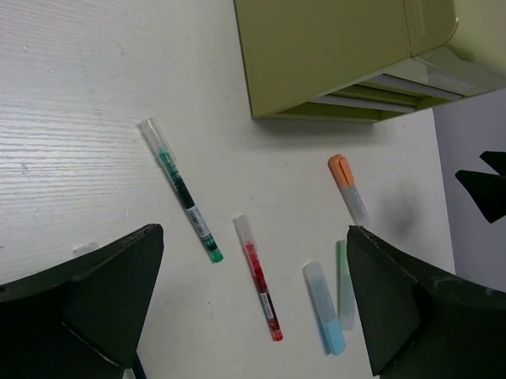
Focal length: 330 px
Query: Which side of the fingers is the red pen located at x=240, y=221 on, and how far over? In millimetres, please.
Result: left by 20
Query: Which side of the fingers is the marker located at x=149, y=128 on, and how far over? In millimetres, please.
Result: left by 91
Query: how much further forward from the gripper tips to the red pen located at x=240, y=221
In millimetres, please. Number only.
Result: 110
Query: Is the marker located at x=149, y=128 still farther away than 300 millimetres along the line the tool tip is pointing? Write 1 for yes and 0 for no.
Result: 0
